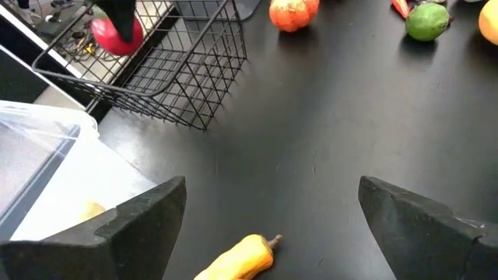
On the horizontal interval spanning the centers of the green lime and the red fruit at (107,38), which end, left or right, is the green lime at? right
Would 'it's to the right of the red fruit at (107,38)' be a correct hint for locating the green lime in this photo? yes
